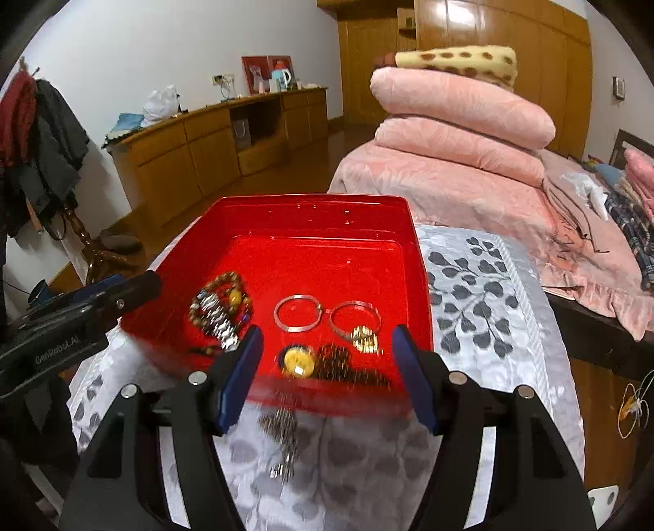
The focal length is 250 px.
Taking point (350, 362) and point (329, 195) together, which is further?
point (329, 195)

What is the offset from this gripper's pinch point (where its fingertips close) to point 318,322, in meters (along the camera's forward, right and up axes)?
(0.106, -0.011, -0.015)

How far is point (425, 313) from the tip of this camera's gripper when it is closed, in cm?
7.7

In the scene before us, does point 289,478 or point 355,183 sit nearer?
point 289,478

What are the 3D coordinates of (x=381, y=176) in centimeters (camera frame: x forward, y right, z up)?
(66.5, 14.8, 25.7)

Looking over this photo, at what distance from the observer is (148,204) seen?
117.1 cm

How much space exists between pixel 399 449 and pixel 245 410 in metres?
0.124

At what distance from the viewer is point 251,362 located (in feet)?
0.316

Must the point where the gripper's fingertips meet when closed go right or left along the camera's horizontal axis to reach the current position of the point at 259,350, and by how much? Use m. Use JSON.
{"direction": "left", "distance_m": 0.032}

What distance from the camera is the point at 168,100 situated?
1.072 metres

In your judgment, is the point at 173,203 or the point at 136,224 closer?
the point at 173,203

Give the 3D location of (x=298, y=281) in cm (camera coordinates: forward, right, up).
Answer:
(28.1, -3.4, -1.5)

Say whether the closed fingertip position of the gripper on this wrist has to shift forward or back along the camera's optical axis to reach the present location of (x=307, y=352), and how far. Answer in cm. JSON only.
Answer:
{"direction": "forward", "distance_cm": 8.1}

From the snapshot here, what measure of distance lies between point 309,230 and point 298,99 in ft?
7.310

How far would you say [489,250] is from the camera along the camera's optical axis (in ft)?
0.984

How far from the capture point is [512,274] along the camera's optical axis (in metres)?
0.263

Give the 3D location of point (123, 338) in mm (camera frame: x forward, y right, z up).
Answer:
(219, -247, -85)

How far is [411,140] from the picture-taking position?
726mm

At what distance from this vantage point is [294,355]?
20.3 centimetres

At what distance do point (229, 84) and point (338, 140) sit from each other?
1.330 metres

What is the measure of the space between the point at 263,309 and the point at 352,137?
2.887 m

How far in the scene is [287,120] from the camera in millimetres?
1922

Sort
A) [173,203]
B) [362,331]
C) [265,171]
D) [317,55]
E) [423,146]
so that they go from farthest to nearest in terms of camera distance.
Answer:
1. [317,55]
2. [265,171]
3. [173,203]
4. [423,146]
5. [362,331]

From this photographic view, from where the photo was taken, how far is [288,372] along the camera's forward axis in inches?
7.70

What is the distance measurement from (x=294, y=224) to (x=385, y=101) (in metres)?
0.681

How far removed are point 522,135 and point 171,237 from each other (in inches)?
68.08

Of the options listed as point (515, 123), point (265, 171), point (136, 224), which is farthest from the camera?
point (265, 171)
